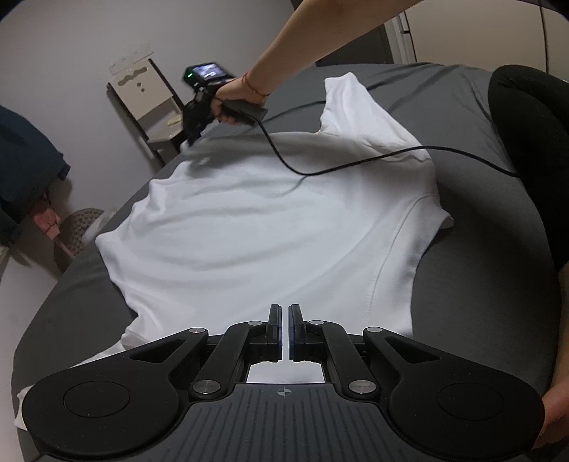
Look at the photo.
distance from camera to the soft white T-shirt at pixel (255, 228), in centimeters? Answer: 34.7 centimeters
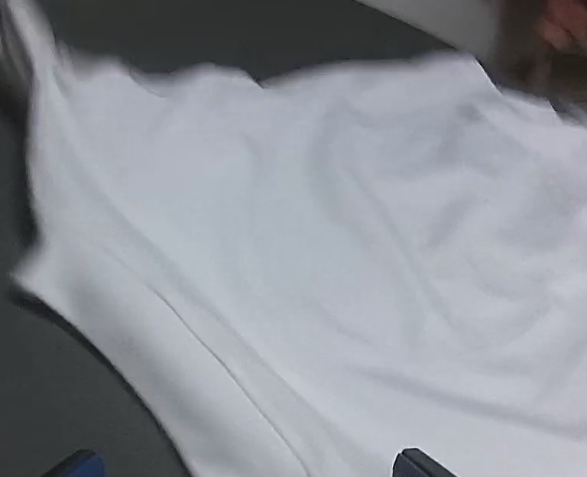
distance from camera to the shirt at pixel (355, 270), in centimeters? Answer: 32.5 centimeters
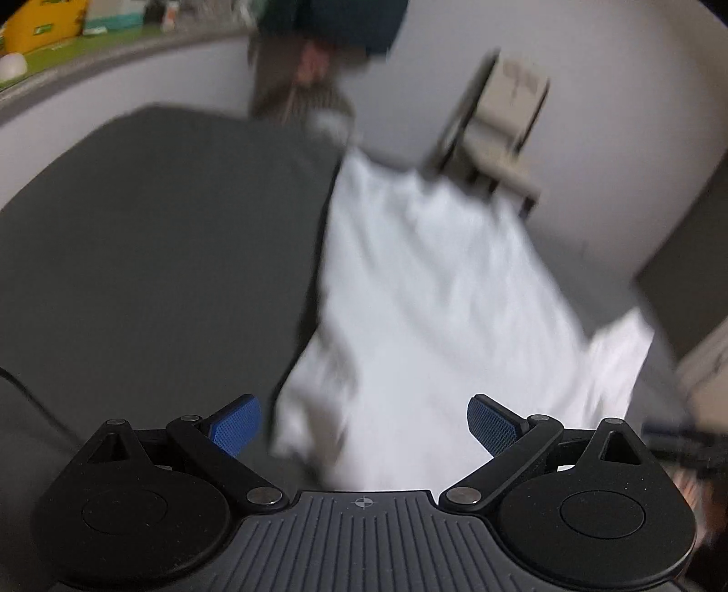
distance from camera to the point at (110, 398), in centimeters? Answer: 16.9 centimeters
